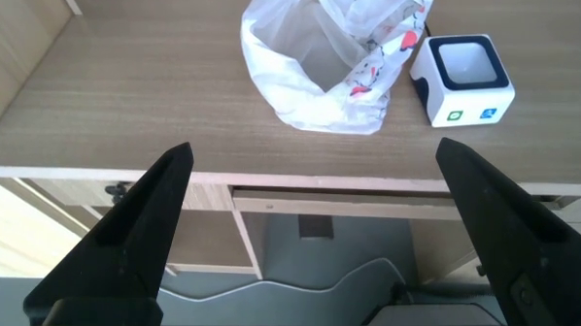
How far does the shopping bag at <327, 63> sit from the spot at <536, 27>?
38.9 centimetres
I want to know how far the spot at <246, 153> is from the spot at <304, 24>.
25.8 centimetres
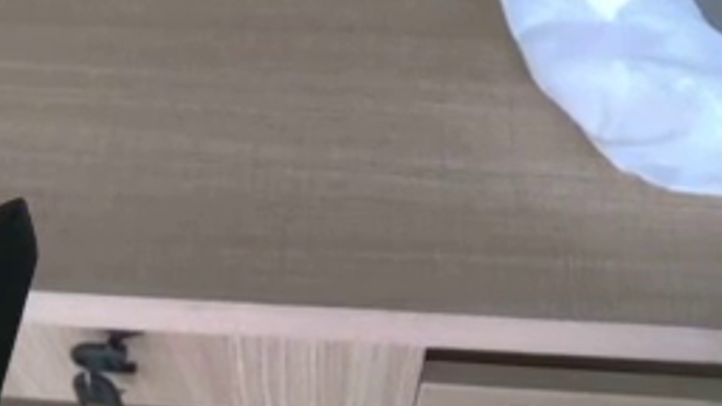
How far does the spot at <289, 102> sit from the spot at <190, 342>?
12.3 centimetres
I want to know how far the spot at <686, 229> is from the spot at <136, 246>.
24.0 centimetres
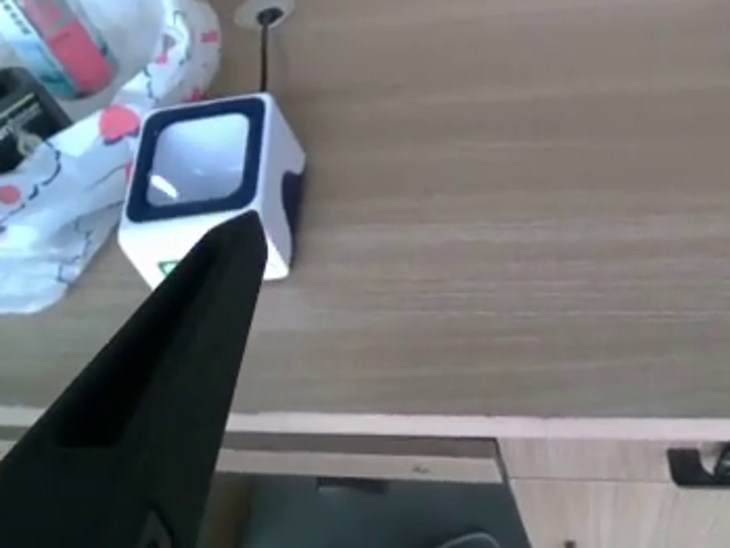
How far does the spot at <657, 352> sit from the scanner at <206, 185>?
29.9 centimetres
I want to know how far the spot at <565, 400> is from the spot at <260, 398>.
18.1 centimetres
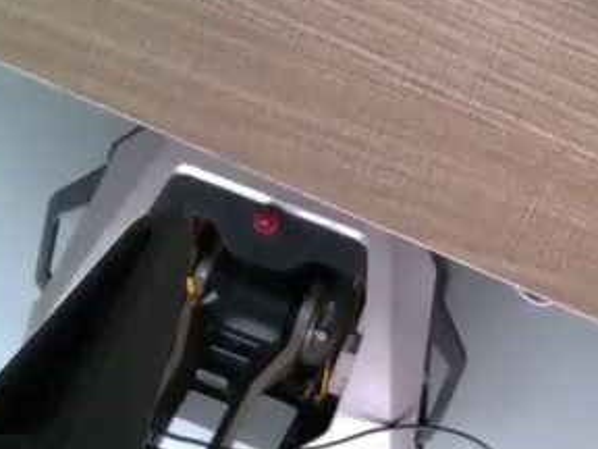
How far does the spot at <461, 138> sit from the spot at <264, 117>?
8.5 centimetres
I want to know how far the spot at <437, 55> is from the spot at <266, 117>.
7.7 centimetres
